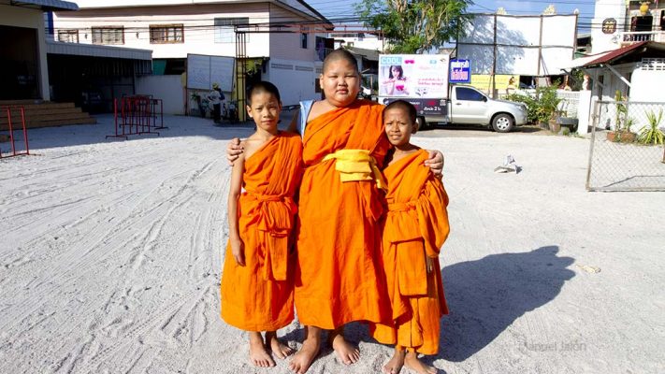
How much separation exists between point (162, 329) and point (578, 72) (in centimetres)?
2247

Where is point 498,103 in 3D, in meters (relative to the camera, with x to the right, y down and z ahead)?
(5.42, -2.72, 17.80)

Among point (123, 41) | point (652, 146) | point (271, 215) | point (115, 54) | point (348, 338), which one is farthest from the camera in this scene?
point (123, 41)

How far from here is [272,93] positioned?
285 cm

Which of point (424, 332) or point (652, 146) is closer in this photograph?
point (424, 332)

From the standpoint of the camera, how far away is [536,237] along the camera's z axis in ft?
18.1

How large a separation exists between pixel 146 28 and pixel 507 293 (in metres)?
28.0

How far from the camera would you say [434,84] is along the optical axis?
17.7 meters

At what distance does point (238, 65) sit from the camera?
76.8 ft

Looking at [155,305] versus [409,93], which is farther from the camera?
[409,93]

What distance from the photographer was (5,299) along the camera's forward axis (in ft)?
12.1

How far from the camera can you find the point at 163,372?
2828 mm

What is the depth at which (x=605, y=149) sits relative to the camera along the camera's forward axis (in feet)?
43.9

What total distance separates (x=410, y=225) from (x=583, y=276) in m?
2.38

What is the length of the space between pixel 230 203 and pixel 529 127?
18.3 m

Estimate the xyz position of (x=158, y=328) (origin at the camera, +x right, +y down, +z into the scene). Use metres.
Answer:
(-1.06, 0.86, 3.33)

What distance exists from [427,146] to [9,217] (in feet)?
31.9

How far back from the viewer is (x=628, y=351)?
3129 mm

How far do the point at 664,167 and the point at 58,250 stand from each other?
1014 centimetres

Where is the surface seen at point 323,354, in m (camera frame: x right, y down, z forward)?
(-0.05, 0.94, 3.07)

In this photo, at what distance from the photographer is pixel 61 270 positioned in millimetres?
4285

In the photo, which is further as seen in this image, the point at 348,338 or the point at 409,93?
the point at 409,93

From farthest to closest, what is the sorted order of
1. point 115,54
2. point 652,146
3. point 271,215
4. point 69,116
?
point 115,54
point 69,116
point 652,146
point 271,215
